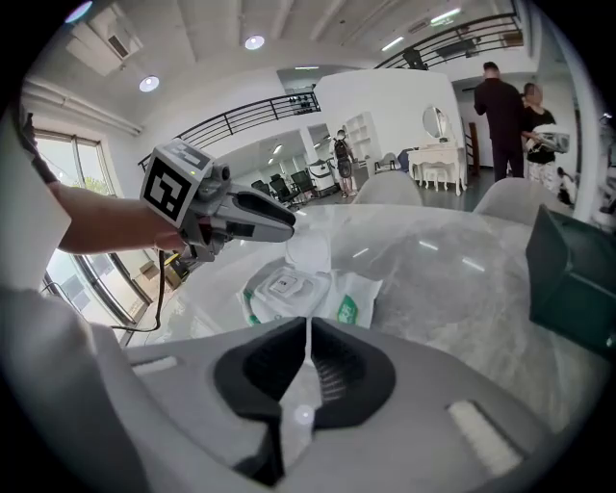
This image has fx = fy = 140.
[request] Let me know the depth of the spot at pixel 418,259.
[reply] The depth is 20cm.
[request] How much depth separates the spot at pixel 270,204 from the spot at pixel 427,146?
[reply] Depth difference is 178cm.
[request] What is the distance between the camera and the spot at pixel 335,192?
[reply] About 450cm from the camera.
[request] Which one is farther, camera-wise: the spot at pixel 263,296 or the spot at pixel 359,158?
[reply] It would be the spot at pixel 359,158.
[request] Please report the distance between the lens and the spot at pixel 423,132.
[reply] It's about 201cm away.
